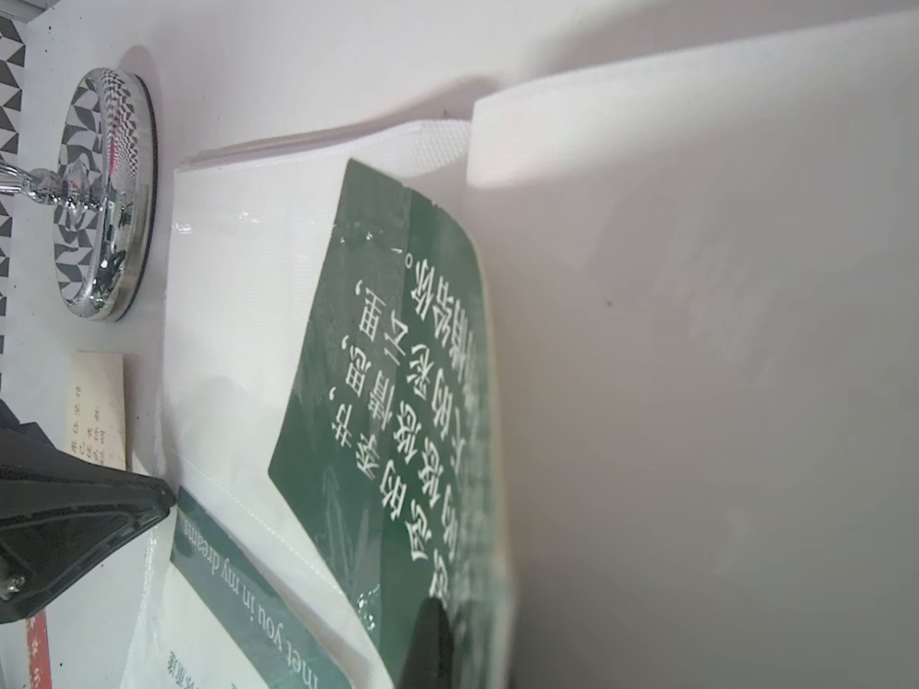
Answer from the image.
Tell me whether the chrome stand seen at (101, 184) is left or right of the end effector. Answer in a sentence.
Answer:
Horizontally, the chrome stand seen at (101, 184) is offset from the gripper to the left.
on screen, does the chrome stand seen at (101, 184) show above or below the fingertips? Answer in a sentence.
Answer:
In the image, the chrome stand seen at (101, 184) is above the fingertips.
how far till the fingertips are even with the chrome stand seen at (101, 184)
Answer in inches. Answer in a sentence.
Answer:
In the pointing direction, the distance still to close between the jaws and the chrome stand seen at (101, 184) is 9.8 in.
